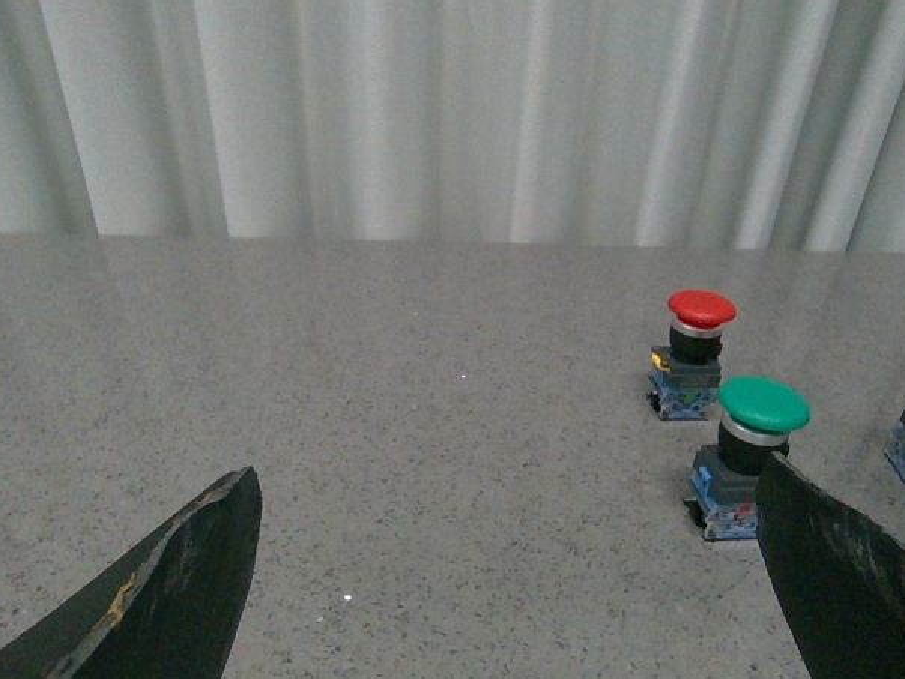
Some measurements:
Q1. Is the green button at (762, 403) left or right of the gripper, and by how much, in centimetres? Reply in plain English.
A1. 13.1 centimeters right, more or less.

Q2. From where this photo was taken, how far away is the green button at (762, 403), in centimetres? Reply in plain English.
A2. Looks like 26.1 centimeters.

